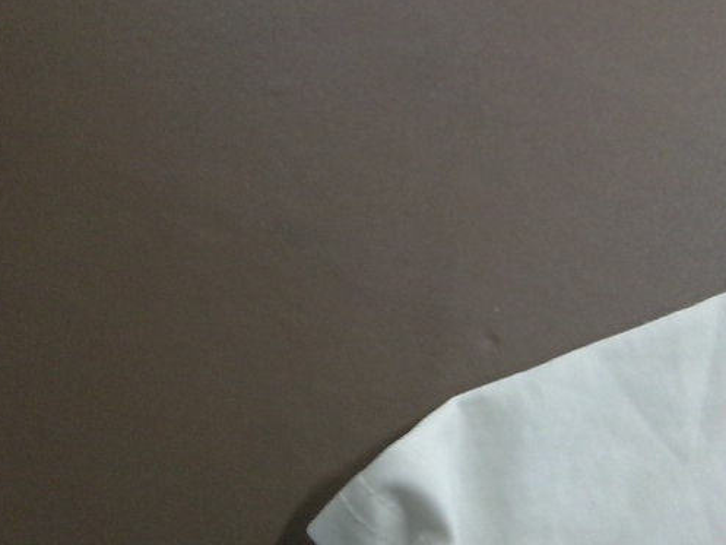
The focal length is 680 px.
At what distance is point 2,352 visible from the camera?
172 millimetres

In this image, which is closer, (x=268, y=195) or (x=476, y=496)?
(x=476, y=496)

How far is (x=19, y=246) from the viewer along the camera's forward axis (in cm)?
17.9

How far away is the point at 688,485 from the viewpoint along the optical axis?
6.27 inches

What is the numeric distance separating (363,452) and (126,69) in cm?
12.2

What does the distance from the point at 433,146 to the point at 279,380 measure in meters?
0.074

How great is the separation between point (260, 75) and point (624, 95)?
0.328 ft

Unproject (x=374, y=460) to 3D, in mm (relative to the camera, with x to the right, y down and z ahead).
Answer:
(3, 45, 161)

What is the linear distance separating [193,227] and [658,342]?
0.401ft

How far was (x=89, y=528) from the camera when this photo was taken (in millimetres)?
161

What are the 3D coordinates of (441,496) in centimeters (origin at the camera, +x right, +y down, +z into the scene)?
(1.8, 5.2, 15.6)

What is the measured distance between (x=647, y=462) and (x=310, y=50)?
0.140m

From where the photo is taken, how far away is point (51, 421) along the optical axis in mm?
167

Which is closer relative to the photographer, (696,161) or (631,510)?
(631,510)

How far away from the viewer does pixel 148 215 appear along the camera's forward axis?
180mm

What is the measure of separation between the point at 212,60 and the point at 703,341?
150 mm

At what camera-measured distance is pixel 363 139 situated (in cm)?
18.4

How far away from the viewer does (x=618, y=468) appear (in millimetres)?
161

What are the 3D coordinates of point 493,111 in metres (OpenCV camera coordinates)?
(0.035, -0.044, 0.185)

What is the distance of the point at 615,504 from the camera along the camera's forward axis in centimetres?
15.8

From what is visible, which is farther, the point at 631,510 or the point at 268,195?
the point at 268,195
